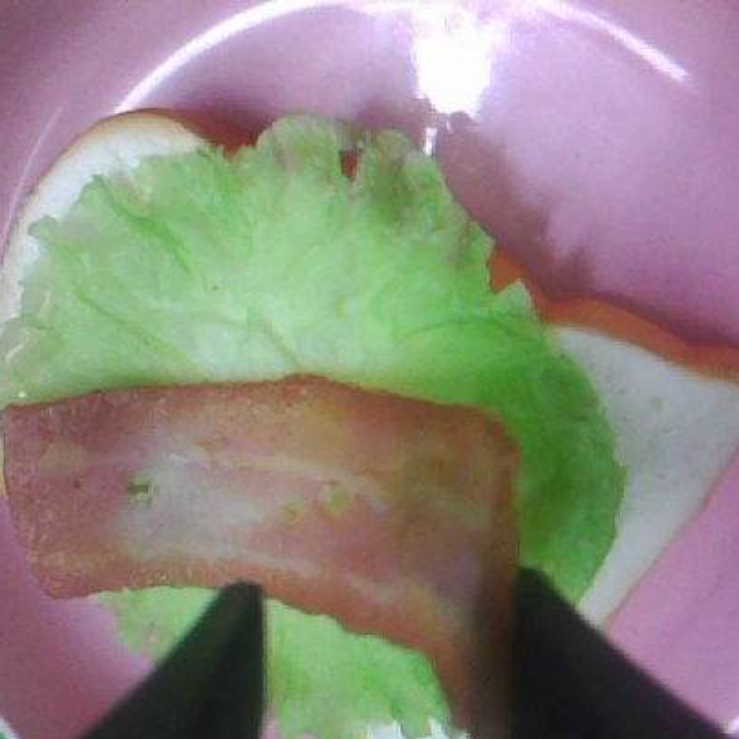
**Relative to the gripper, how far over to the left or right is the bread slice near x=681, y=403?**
50mm to the right, more or less.

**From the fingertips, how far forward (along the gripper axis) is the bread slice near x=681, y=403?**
About 31mm along the axis.

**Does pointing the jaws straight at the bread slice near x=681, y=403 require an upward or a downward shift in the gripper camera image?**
That's a move up.

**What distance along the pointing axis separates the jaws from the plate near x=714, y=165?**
About 48mm, forward only.

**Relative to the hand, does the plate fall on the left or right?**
Hmm, right.

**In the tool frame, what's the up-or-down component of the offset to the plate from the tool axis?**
56mm up relative to the gripper axis.

